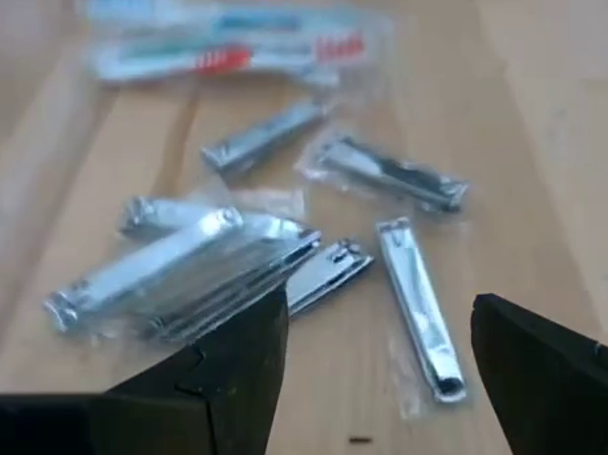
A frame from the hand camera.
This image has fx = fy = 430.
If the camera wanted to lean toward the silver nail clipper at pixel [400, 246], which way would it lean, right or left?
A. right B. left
A
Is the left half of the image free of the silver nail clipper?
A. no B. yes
B
